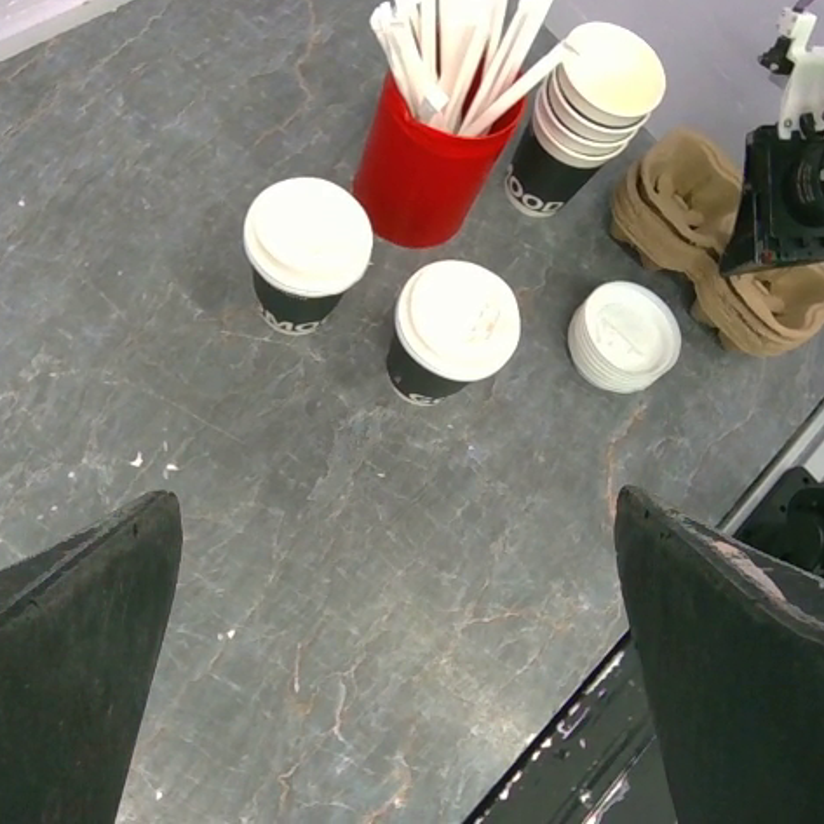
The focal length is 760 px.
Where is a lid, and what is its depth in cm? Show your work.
Position in the image: (615, 67)
Opposite edges: (569, 44), (661, 96)
Size in the image = sqrt((661 - 569)^2 + (96 - 44)^2) = 106 px
Physical size ≈ 8.2 cm
Distance from the camera = focal length * physical size / size in the image = 760 * 8.2 / 106 = 58.8 cm
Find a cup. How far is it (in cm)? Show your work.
Position in the image: (455, 317)
Opposite edges: (396, 325), (516, 345)
Size in the image = sqrt((516 - 396)^2 + (345 - 325)^2) = 122 px
Physical size ≈ 8.6 cm
Distance from the camera = focal length * physical size / size in the image = 760 * 8.6 / 122 = 53.6 cm
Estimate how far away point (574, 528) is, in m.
0.623
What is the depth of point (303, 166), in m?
0.671
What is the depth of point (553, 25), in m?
0.826
